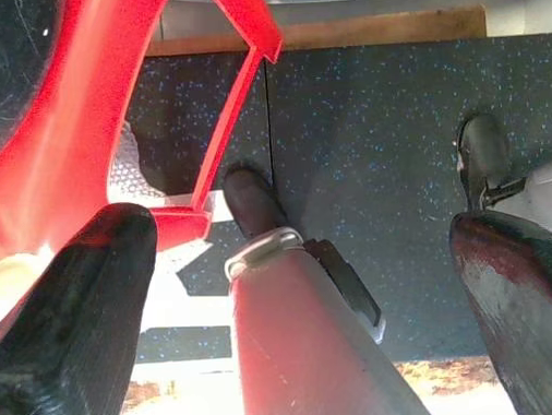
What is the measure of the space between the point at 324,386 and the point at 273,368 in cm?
3.1

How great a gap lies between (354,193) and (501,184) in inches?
7.93

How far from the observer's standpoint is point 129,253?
0.079 metres

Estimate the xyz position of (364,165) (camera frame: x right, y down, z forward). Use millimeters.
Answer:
(131, -63, 661)

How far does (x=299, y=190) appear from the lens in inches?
26.13

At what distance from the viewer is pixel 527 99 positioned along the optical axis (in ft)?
2.147

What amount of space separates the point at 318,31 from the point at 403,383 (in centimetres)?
62.2

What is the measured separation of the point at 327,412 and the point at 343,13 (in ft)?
2.165

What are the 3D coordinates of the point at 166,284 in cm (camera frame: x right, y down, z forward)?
(-17.1, 11.8, 68.9)

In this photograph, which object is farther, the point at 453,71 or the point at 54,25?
the point at 453,71

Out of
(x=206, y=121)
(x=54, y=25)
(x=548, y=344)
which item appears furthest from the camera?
(x=206, y=121)

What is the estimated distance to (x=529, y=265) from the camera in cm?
7.4

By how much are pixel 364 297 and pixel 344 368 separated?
116 millimetres

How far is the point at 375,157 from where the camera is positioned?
0.659 m

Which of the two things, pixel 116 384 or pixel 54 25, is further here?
pixel 54 25

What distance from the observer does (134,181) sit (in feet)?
2.134

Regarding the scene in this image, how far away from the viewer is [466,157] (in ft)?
2.136

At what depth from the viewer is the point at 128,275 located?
78 mm

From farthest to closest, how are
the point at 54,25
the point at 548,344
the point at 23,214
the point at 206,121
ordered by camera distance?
1. the point at 206,121
2. the point at 23,214
3. the point at 54,25
4. the point at 548,344

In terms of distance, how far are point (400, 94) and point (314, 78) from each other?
12.8 centimetres

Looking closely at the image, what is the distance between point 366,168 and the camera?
2.171 feet

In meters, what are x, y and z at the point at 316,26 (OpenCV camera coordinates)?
(0.064, -0.284, 0.683)
